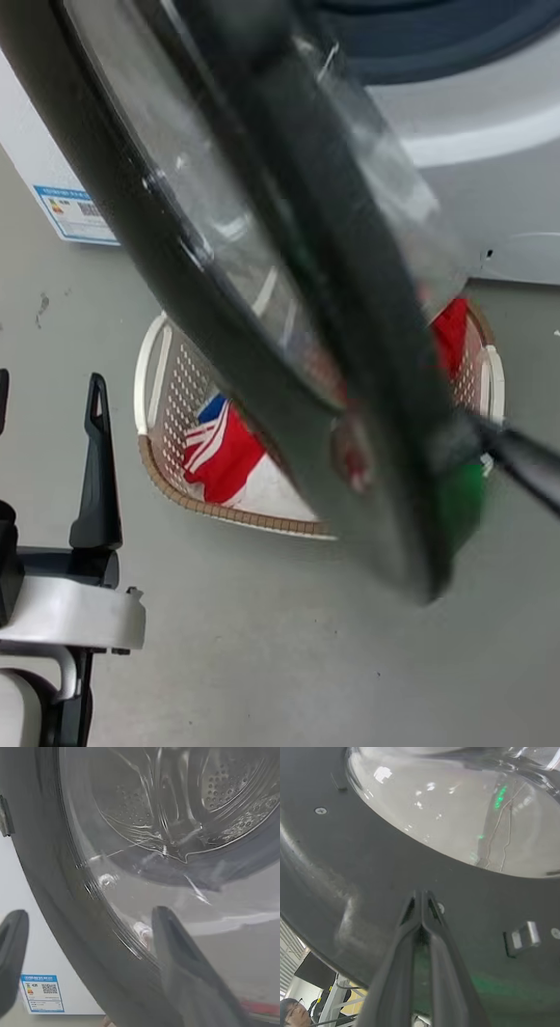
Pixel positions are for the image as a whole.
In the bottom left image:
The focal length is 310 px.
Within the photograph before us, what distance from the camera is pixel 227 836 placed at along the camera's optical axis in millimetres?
450

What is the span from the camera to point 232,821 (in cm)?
44.3

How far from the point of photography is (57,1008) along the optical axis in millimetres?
588

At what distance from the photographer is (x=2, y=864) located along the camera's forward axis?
0.413m

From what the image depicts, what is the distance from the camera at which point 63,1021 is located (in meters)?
0.620

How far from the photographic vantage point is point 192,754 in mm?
400

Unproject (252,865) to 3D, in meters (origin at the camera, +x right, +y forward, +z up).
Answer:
(0.152, 0.447, 0.029)

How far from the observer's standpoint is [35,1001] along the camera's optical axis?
0.577 metres

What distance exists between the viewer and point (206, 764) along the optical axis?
40.8 cm

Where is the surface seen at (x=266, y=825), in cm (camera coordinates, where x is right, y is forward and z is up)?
(16.8, 44.0, 8.2)

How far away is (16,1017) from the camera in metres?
0.621
